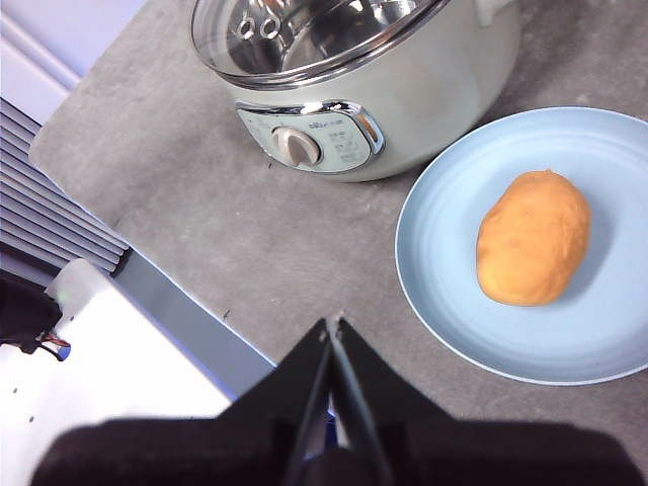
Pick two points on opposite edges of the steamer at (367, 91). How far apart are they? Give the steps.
True span ~ 20.6 cm
Edge pixels: (230, 91), (499, 91)
Apparent span = 499 - 230 = 269 px
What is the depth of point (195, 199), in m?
0.50
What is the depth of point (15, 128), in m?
1.30
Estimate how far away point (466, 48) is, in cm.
30.7
